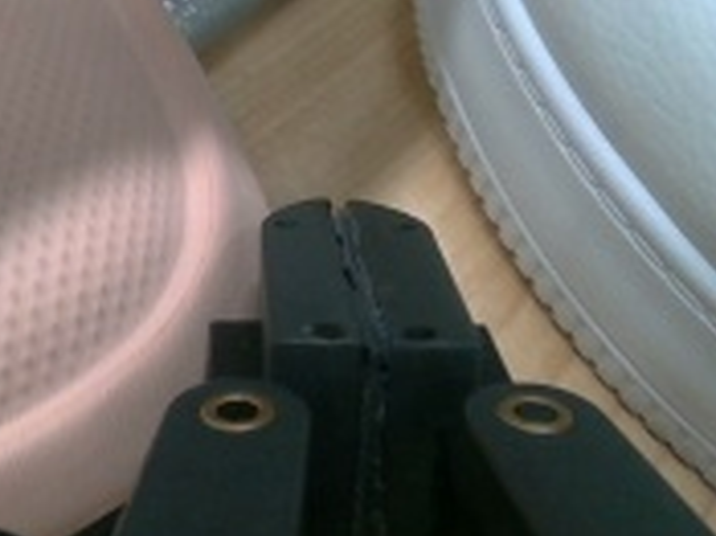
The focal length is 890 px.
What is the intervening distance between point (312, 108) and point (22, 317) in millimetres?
89

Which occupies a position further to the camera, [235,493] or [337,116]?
[337,116]

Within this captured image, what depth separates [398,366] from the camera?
0.262 ft

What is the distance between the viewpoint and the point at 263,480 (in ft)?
0.214

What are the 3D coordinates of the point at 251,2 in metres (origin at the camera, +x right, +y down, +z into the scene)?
(-0.021, -0.050, 0.169)

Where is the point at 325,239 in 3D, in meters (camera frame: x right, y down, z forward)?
(-0.004, -0.003, 0.096)

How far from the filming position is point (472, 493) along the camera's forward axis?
2.85 inches

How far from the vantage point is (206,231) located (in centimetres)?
9.4

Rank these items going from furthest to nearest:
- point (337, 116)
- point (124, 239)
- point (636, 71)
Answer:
point (337, 116)
point (636, 71)
point (124, 239)

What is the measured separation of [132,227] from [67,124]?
0.014 metres

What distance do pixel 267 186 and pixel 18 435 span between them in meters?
0.079

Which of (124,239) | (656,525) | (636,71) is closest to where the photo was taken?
(656,525)

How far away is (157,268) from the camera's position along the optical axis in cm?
9.0

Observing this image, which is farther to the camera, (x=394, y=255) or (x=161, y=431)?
(x=394, y=255)

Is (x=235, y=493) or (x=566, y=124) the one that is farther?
(x=566, y=124)

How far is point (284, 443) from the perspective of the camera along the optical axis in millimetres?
69

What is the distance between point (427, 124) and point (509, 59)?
2.8 cm

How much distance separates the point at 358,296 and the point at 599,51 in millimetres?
61

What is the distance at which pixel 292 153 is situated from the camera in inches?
6.11

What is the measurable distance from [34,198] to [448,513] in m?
0.051

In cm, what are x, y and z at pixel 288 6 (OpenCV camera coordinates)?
(-1.4, -5.1, 17.4)

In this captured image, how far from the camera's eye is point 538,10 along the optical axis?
0.437 feet

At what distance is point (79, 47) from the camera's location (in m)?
0.100
